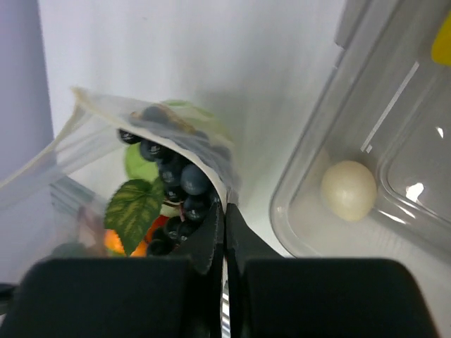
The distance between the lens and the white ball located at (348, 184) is 24.9 cm.
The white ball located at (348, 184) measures 4.7 cm across.
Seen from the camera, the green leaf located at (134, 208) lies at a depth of 18.6 cm.
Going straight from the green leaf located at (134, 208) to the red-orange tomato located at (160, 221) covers 2.1 cm.
